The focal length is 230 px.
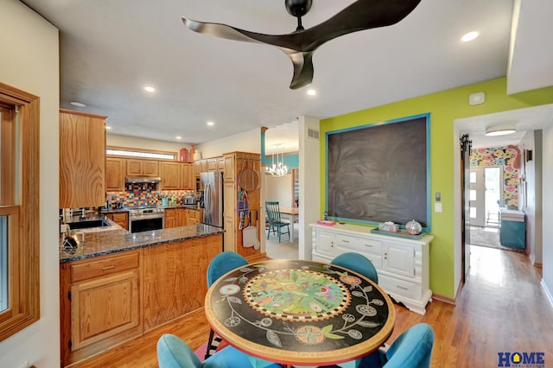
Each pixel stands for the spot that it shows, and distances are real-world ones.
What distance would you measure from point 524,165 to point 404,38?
5.02 meters

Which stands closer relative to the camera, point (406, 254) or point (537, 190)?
point (406, 254)

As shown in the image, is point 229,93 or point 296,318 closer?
point 296,318

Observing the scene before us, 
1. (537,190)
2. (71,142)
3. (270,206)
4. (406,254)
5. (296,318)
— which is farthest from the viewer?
(270,206)

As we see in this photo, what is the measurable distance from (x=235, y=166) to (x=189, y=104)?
1.38m

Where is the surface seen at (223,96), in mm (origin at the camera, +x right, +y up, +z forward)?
(-688, 1135, 2914)

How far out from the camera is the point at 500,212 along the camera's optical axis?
484cm

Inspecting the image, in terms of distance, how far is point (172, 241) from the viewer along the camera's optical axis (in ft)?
7.63

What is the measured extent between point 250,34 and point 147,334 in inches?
106

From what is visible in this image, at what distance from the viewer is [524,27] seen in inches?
50.6

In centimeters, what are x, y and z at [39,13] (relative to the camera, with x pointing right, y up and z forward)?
(-156, 112, 148)

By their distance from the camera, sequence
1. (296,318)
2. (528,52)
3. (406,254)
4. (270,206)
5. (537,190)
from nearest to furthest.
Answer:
(296,318) < (528,52) < (406,254) < (537,190) < (270,206)

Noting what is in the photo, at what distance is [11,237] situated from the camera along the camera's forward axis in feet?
4.33

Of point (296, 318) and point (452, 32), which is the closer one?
point (296, 318)

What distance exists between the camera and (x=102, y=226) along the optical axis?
3371 mm

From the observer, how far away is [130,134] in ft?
17.0

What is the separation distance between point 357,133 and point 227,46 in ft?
7.71

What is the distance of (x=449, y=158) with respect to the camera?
8.90ft

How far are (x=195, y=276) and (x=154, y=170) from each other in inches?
151

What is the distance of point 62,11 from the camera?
1.47m

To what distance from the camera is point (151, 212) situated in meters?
5.07

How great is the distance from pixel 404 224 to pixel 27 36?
395 centimetres

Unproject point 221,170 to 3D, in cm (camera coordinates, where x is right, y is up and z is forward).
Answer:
(-113, 28, 462)
